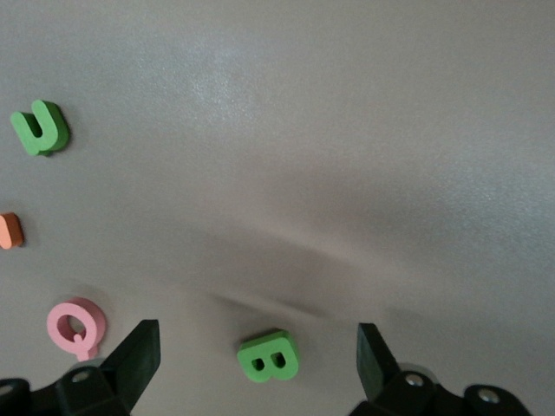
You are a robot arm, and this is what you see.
Question: What's the camera's distance to pixel x=2, y=169 in inches? Format: JSON
Answer: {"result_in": 7.5}

Question: What's the camera's distance to pixel x=127, y=171 in inches? Format: JSON
Answer: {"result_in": 7.1}

Question: What's the camera's distance to the orange letter at x=9, y=230 in inches? Format: JSON
Answer: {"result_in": 7.5}

